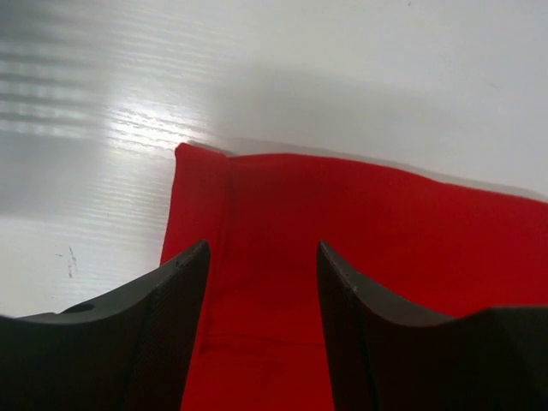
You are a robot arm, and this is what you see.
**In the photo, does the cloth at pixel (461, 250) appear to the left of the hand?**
no

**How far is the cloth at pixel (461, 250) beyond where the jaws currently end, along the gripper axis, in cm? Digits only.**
5.1

